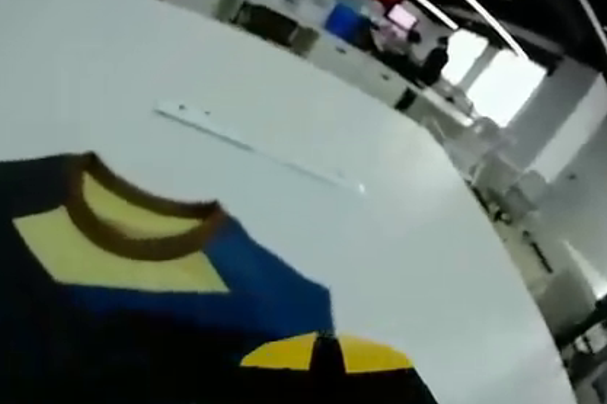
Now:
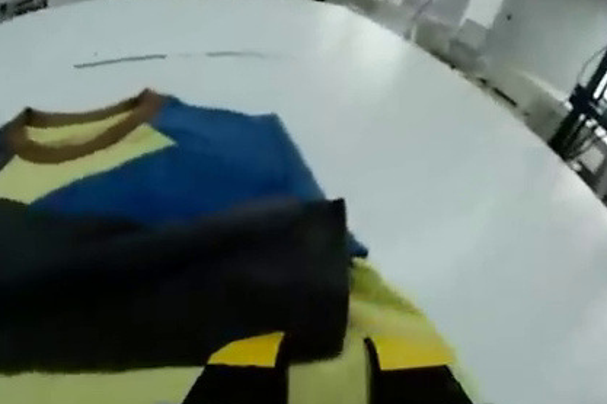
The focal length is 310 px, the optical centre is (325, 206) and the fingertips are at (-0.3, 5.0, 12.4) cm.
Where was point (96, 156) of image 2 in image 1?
[144, 265]
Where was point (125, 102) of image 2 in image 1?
[192, 206]
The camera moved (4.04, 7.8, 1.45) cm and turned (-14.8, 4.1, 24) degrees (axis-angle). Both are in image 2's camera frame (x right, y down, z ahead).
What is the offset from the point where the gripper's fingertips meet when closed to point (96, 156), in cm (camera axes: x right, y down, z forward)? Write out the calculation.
In image 1: (144, 265)
Lens distortion: too large to triangulate
Depth by eye: about 16.9 cm
Right of the camera: about -15.8 cm
Down from the camera: about -3.5 cm
From the fingertips = (right, down, depth) - fingertips = (-15.8, -3.5, 16.9) - (-0.3, 5.0, 12.4) = (-15.5, -8.5, 4.5) cm
Between the fingers? no
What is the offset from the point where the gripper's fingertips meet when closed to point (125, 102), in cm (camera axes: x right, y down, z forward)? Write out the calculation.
In image 1: (192, 206)
Lens distortion: too large to triangulate
Depth by eye: about 21.3 cm
Right of the camera: about -17.0 cm
Down from the camera: about -8.9 cm
From the fingertips = (right, down, depth) - fingertips = (-17.0, -8.9, 21.3) - (-0.3, 5.0, 12.4) = (-16.7, -13.9, 8.9) cm
Between the fingers? no
